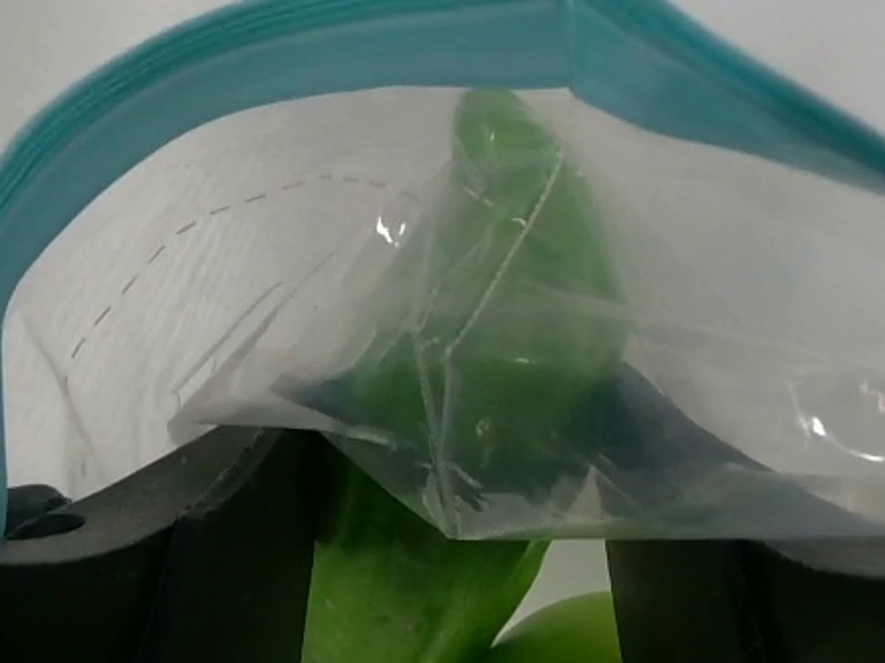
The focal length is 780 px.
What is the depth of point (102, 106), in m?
0.262
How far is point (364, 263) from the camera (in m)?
0.232
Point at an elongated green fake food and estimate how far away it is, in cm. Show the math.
Location: (512, 384)
Endpoints: (343, 386), (587, 457)
Apparent size = sqrt((587 - 343)**2 + (457 - 386)**2) = 254 px
Real size ~ 4.1 cm
Depth = focal length * real size / apparent size = 780 * 4.1 / 254 = 12.6 cm
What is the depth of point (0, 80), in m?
0.263
